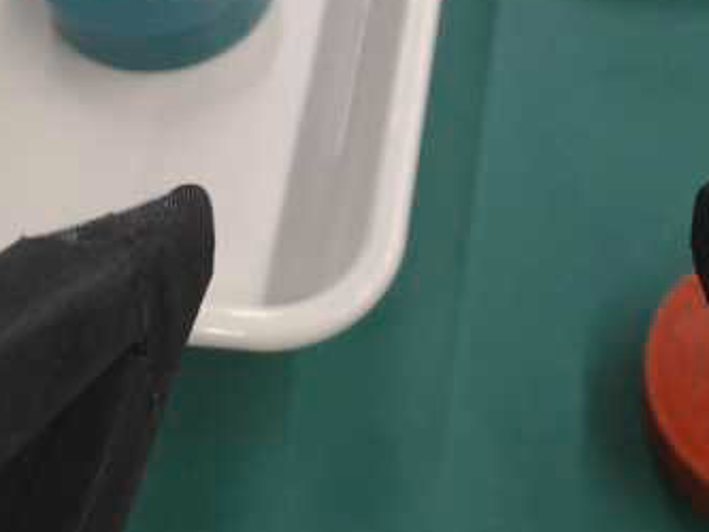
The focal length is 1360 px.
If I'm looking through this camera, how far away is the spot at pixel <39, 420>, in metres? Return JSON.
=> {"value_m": 0.116}
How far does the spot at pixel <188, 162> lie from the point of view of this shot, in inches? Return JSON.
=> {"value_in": 15.9}
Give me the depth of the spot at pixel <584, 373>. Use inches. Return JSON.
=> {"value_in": 14.2}
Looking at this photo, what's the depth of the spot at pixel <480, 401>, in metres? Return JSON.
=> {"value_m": 0.360}
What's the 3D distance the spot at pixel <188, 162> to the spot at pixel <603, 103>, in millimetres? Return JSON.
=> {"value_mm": 125}
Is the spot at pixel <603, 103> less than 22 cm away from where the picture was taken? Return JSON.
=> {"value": false}
